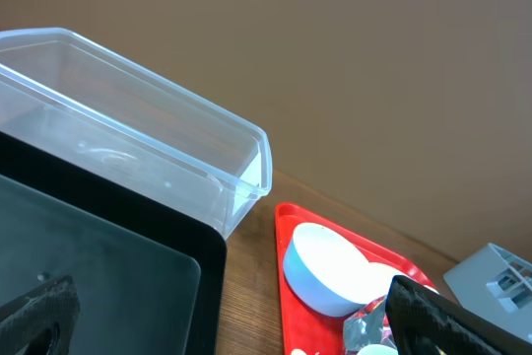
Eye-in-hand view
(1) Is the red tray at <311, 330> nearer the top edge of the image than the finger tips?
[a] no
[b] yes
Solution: [a] no
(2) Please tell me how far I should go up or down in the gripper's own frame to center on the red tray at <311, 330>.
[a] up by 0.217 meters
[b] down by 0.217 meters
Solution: [b] down by 0.217 meters
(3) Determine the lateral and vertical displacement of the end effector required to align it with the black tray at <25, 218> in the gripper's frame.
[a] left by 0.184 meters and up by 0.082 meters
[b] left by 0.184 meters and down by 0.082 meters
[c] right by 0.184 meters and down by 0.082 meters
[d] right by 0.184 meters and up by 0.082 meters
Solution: [b] left by 0.184 meters and down by 0.082 meters
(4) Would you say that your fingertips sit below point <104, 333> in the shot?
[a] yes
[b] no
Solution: [b] no
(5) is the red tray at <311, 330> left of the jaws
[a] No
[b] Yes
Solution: [a] No
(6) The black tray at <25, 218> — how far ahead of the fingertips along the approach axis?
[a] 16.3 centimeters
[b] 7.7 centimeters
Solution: [a] 16.3 centimeters
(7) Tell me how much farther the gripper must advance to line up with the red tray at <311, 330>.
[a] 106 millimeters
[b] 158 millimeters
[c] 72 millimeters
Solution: [b] 158 millimeters
